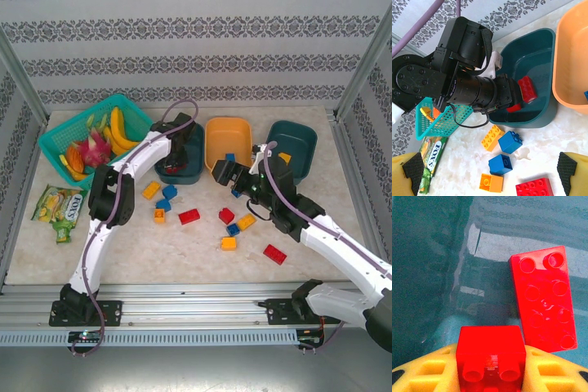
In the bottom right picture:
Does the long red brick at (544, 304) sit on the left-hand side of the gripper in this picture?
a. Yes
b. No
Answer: b
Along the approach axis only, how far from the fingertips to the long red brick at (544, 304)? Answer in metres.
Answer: 0.015 metres
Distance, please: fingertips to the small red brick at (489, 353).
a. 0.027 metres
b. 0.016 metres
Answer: a
